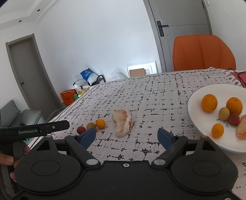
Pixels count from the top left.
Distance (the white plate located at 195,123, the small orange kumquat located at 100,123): 21 centimeters
